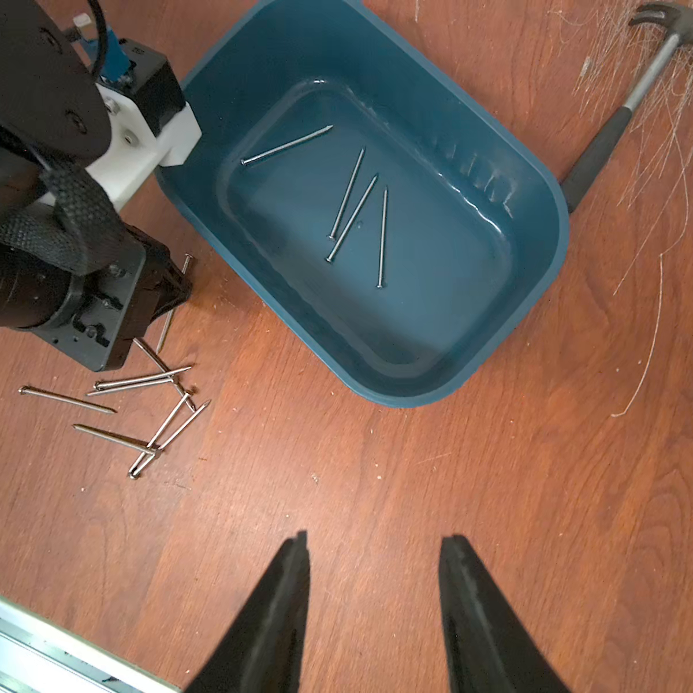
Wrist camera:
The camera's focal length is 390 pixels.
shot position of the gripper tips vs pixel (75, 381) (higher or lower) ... lower
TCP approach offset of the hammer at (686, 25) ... 28.5 centimeters
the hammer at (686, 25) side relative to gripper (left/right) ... right
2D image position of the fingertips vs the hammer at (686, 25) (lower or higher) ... lower
